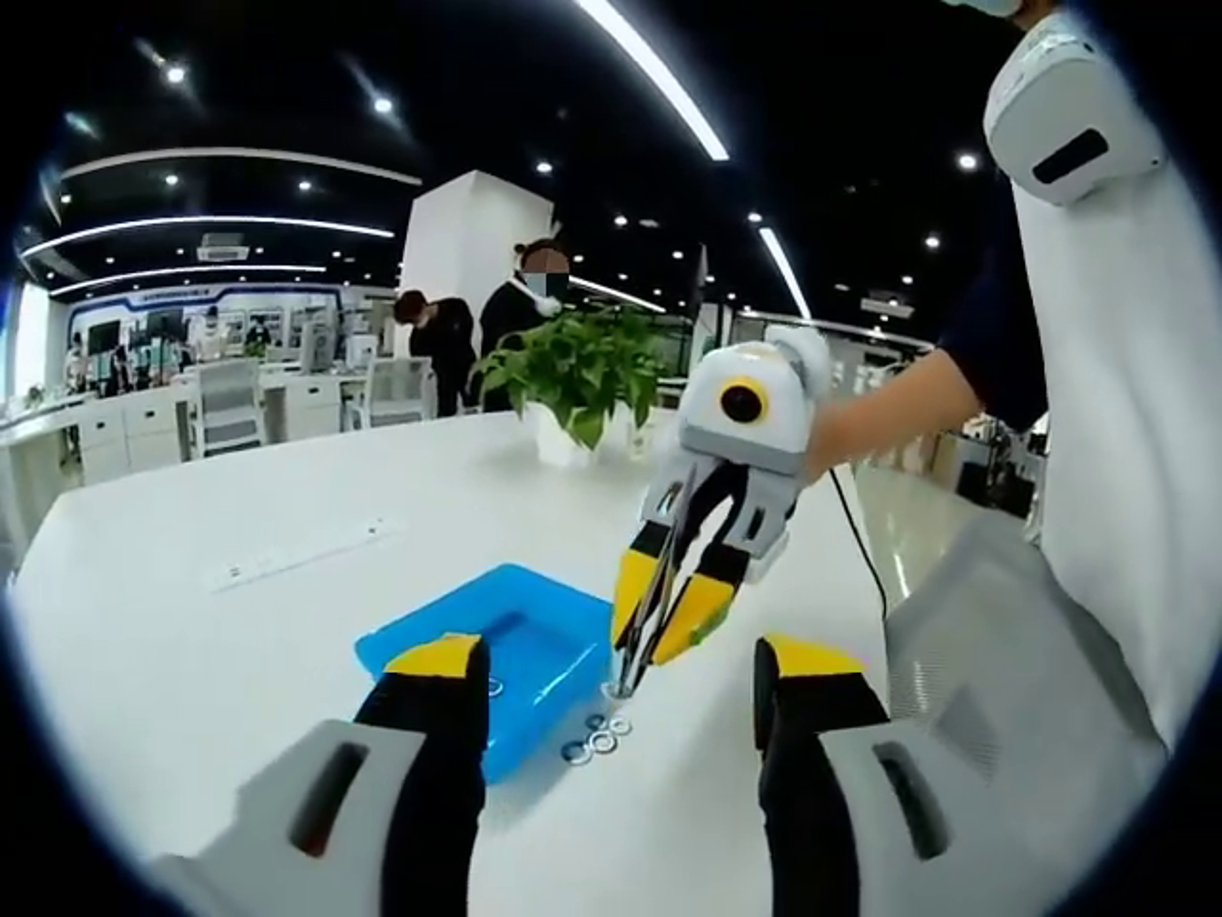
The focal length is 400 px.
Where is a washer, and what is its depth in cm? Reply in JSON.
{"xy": [604, 744], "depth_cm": 21.8}
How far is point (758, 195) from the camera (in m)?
3.086
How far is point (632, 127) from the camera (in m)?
2.346
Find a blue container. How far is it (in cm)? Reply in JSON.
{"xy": [545, 629], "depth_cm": 32.8}
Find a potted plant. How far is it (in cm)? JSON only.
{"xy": [583, 371], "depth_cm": 68.6}
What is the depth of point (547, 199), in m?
3.430
